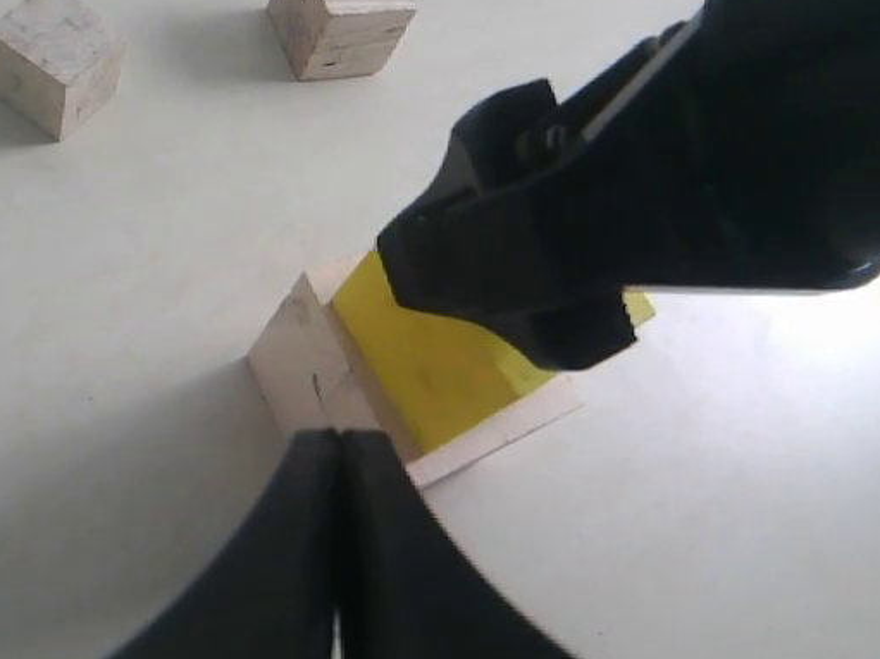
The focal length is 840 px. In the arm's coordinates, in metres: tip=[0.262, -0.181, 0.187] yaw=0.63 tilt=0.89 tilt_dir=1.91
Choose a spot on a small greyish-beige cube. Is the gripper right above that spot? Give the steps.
Small greyish-beige cube: pixel (52, 52)
Spot straight below the gripper: (136, 622)
Error right in the image: about -0.063 m
Error up in the image: about 0.208 m
Image right, in the arm's axes = (cos(yaw), sin(yaw)) = (cos(0.63), sin(0.63)) = (0.808, 0.589)
Image up, in the arm's axes = (-sin(yaw), cos(yaw)) = (-0.589, 0.808)
Move = error right * image right + error up * image up = -0.063 * (0.808, 0.589) + 0.208 * (-0.589, 0.808) = (-0.173, 0.131) m
New position = tip + move = (0.262, -0.181) + (-0.173, 0.131) = (0.089, -0.050) m
Distance to move = sqrt((-0.173)^2 + 0.131^2) = 0.217 m
Lined up (within 0.02 m)? 0.217 >= 0.02, so no
